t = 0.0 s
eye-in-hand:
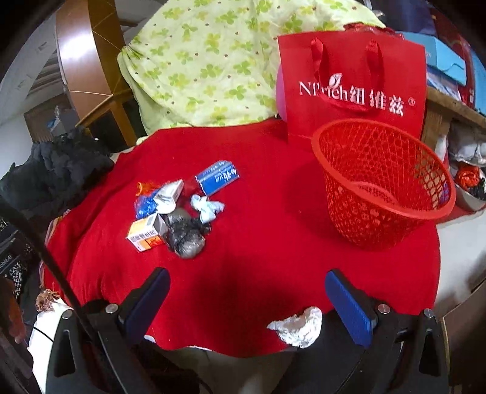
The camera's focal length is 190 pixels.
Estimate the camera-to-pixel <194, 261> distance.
28.8 cm
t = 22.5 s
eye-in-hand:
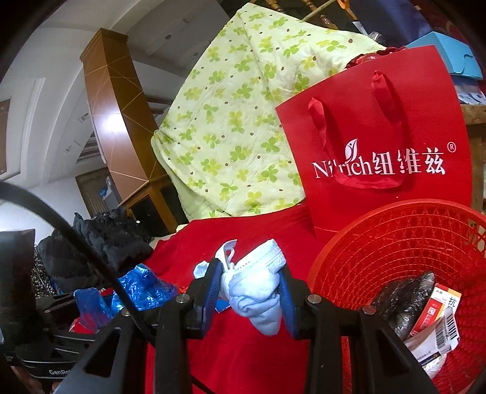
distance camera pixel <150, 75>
206.9 cm
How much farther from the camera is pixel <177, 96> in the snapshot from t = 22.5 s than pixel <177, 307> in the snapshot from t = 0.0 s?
82.8 cm
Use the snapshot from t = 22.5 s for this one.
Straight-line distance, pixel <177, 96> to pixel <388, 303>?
146.8 cm
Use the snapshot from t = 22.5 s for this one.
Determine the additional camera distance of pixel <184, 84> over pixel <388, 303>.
86.0 cm
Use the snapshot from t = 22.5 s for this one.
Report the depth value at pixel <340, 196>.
32.4 cm
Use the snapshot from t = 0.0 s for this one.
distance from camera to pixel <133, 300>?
7.1 cm
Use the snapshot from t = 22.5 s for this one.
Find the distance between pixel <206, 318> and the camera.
7.2 cm
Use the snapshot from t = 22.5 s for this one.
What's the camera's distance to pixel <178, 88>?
298.0 cm
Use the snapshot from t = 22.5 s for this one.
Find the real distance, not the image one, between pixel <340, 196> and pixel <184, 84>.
127.3 cm
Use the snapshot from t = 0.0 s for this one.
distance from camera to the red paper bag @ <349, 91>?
28.2 cm
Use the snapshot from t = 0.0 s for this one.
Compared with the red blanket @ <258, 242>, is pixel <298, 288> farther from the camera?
no
